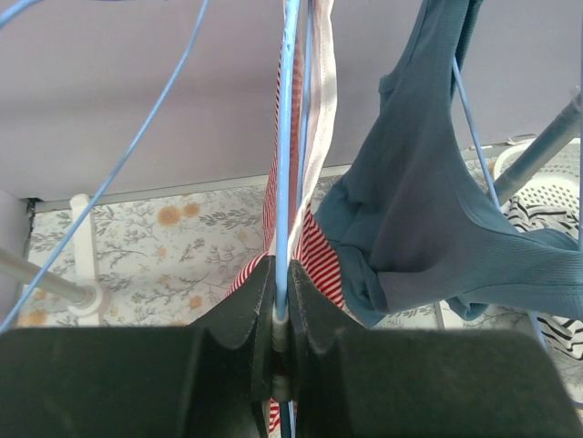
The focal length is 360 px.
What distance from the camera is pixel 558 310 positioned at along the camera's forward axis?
0.226 m

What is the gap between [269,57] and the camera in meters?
0.450

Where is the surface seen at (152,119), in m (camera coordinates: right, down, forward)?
(-0.191, -0.148, 0.515)

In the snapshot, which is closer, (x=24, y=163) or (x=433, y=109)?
(x=433, y=109)

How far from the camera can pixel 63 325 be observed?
551 mm

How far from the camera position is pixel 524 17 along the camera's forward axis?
450 millimetres

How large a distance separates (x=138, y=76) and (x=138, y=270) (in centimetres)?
30.4

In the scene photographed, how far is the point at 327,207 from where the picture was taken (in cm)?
61.5

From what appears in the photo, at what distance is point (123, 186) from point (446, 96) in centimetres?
55.1

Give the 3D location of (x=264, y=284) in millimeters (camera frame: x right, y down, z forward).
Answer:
(-6, 19, 111)

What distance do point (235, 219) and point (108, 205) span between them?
23.1cm

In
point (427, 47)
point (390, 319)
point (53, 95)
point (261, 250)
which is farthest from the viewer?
point (261, 250)

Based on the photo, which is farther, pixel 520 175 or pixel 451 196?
pixel 520 175

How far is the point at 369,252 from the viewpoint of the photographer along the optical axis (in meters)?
0.537

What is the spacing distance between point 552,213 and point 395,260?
0.368m

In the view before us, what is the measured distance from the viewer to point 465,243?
289mm

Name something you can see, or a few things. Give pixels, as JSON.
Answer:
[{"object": "light-blue wire hanger", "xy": [286, 182]}]

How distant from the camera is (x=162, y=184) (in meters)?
0.660
